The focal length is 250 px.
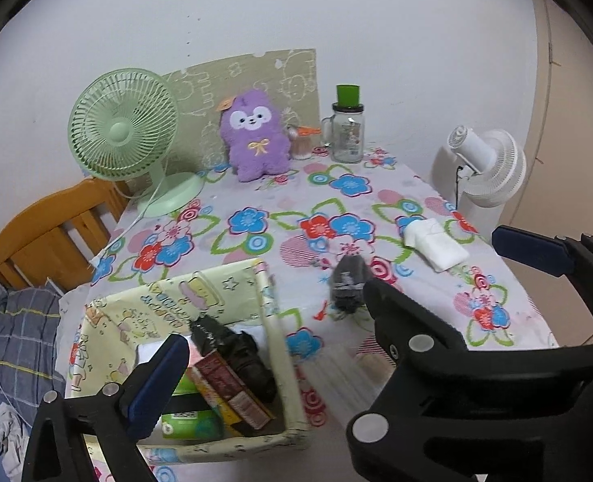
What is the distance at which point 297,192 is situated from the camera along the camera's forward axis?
1.580ft

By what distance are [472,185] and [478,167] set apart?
6.8 cm

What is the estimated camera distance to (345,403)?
195mm

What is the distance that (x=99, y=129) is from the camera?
292 mm

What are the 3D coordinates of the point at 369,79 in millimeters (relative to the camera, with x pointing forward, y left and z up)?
(567, -202, 452)

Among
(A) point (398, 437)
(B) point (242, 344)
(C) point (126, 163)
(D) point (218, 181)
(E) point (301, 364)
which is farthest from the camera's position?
(D) point (218, 181)

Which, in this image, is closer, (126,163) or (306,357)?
(306,357)

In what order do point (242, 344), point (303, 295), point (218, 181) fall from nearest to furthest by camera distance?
point (242, 344) < point (303, 295) < point (218, 181)

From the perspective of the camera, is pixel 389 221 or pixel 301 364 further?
pixel 389 221

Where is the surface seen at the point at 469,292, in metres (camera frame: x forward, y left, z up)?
(0.278, -0.238, -0.063)

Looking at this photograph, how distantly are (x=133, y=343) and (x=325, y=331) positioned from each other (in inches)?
9.08

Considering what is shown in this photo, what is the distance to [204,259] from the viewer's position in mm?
364

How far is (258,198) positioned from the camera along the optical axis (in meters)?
0.48

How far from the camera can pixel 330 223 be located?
1.313ft

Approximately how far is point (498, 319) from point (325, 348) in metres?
0.24

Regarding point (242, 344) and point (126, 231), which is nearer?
point (242, 344)

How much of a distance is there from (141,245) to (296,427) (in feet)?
1.41

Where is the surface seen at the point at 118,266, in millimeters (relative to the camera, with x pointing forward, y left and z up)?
(372, 326, -39)

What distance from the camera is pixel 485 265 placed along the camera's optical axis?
1.008 ft

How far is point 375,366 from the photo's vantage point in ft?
0.70

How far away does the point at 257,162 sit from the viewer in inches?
20.24

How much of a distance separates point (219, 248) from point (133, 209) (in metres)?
0.33

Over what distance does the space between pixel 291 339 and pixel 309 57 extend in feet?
2.05
